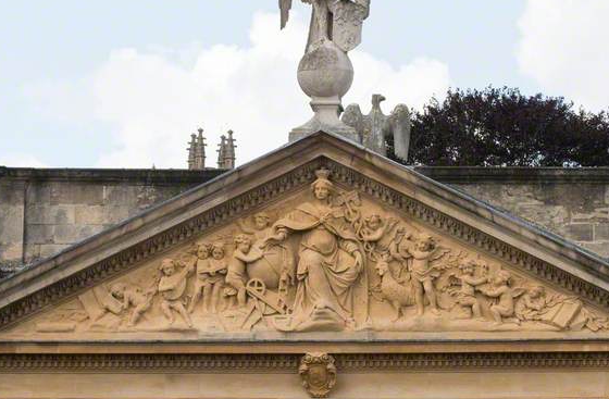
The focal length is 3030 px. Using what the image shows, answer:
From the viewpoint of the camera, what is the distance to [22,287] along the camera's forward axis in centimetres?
4805

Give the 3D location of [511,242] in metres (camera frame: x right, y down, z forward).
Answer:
(3.24, 0.68, 47.45)

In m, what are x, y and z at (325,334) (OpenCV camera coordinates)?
(0.33, 2.13, 47.93)

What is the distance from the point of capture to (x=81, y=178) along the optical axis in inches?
1977

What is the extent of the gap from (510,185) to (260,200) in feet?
14.5

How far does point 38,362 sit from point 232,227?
12.5ft

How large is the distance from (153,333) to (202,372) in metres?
1.01

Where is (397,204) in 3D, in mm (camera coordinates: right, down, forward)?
(1467, 86, 47868)

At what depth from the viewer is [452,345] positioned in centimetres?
4767

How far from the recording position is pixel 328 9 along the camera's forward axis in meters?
49.3

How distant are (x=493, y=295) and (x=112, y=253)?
6045 millimetres

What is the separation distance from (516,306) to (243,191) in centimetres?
467

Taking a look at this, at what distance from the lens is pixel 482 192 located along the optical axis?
49.8 metres

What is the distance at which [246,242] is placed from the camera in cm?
4807

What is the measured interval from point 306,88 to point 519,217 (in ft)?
13.3

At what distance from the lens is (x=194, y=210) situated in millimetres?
47915

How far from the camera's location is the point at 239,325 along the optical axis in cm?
4809

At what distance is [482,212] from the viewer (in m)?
47.4
